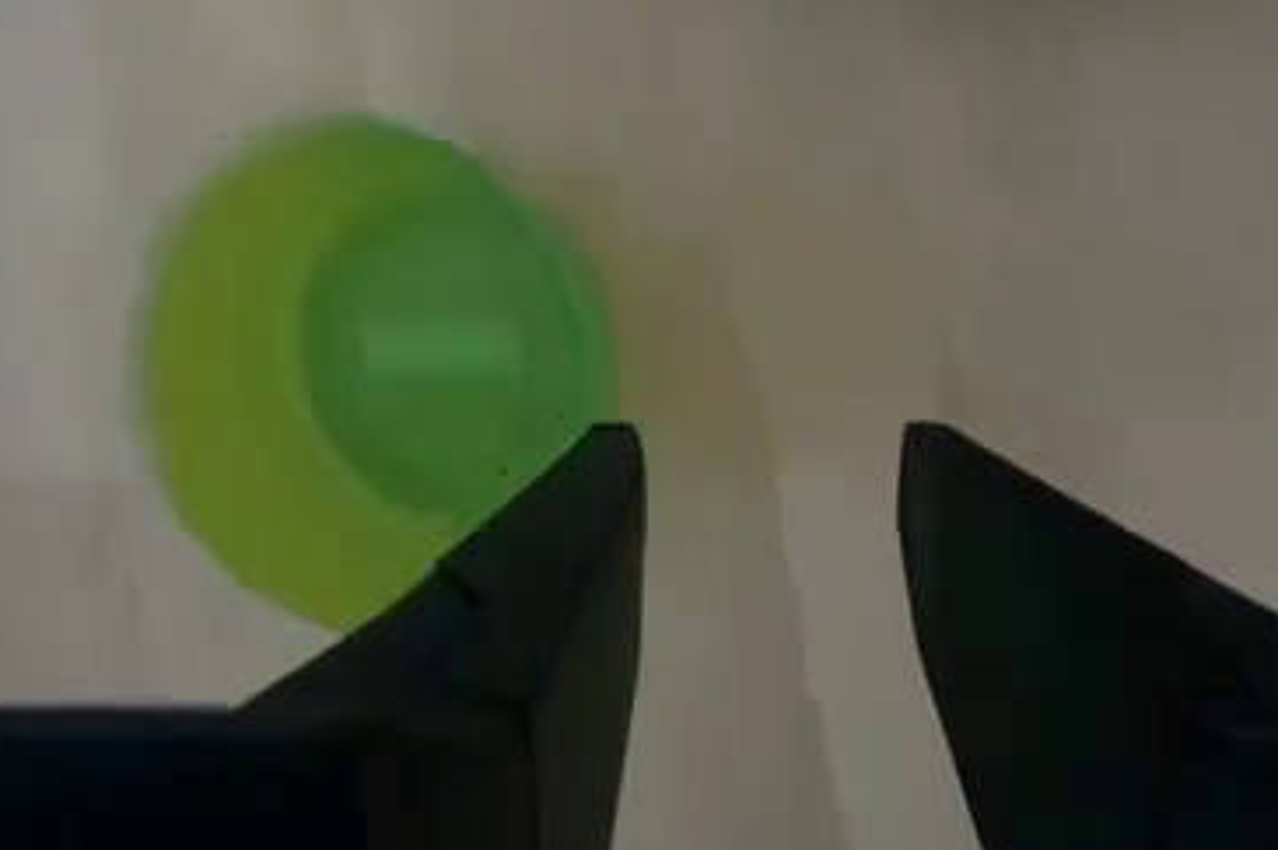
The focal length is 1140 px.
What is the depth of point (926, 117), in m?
0.267
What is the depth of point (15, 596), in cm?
35.2
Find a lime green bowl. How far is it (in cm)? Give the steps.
Pixel: (376, 316)
Edges: (173, 500), (519, 204)
Size in pixels = √((519 − 173)² + (500 − 204)²) = 455 px
Physical size ≈ 11.2 cm
Distance = focal length × physical size ÷ size in pixels = 1140 × 11.2 ÷ 455 = 28.1 cm
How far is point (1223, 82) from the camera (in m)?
0.249
